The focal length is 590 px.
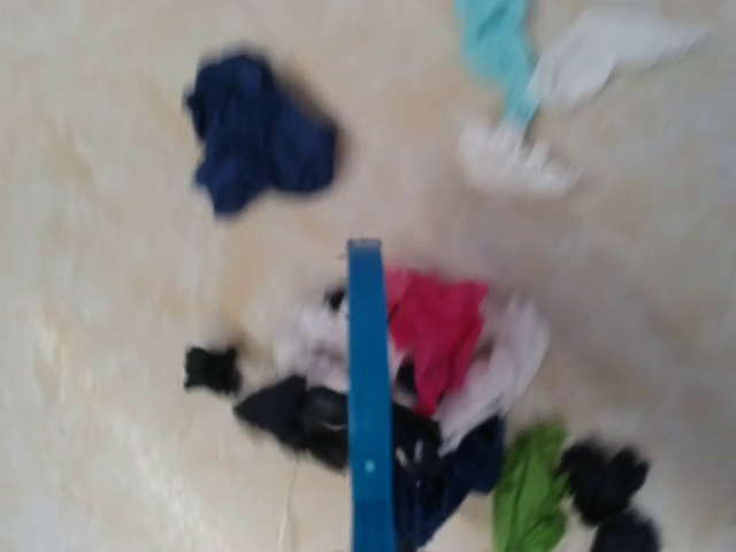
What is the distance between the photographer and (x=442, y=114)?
272 mm

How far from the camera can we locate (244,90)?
253 mm

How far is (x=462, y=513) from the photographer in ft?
0.81

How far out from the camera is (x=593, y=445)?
248 millimetres

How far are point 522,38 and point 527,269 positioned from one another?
0.11 meters

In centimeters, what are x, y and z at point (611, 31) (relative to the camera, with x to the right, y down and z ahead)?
(12.8, -12.6, 27.6)

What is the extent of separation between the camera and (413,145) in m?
0.27

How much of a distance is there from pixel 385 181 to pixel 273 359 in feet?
0.32

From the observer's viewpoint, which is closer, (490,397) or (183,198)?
(490,397)

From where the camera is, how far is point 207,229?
0.881 feet

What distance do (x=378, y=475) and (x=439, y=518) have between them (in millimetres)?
143

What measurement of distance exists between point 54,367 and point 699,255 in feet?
1.03

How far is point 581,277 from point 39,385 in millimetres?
262

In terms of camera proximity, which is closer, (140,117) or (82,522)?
(82,522)

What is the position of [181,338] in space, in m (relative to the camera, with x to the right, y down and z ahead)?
(-0.083, 0.029, 0.262)

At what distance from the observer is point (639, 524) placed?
235 millimetres

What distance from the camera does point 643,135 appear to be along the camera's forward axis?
268mm

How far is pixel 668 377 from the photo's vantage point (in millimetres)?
252

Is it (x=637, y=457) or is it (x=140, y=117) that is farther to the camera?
(x=140, y=117)

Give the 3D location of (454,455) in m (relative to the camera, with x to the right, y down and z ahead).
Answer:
(0.038, 0.075, 0.236)

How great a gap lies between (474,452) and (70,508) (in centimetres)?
19.0
